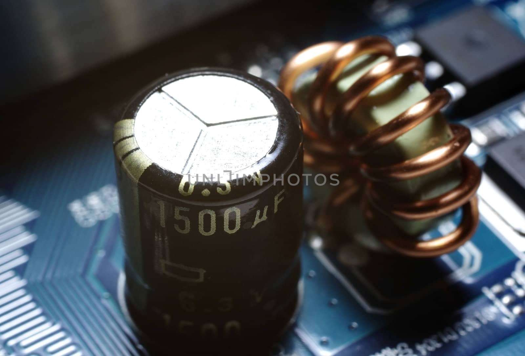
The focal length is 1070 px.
The breadth of the black electrolytic capacitor seen at (210, 206) is about 0.9 cm.
The breadth of the green ferrite core seen at (404, 145) is about 1.0 cm.
Seen from the camera, the copper wire coil seen at (378, 138) lies at a depth of 5.9 cm.
The photo places the green ferrite core seen at (404, 145) at a depth of 6.0 cm.
The longest measurement of the black electrolytic capacitor seen at (210, 206) is around 1.4 cm.
A ruler laid along the copper wire coil seen at (378, 138) would read about 1.4 cm.
